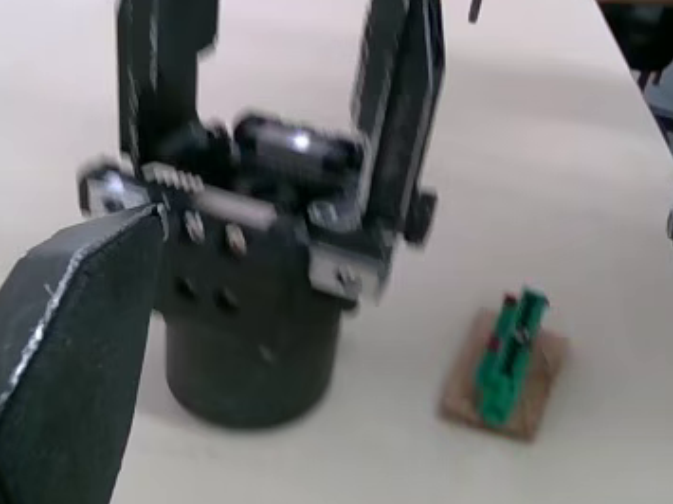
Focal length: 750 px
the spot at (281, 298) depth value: 16cm.
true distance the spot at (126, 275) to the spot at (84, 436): 2cm.
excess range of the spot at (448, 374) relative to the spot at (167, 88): 6cm.
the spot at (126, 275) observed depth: 9cm.
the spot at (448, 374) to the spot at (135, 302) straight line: 15cm.
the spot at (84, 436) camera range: 7cm.
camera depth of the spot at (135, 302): 9cm.
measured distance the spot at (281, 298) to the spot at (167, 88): 5cm.
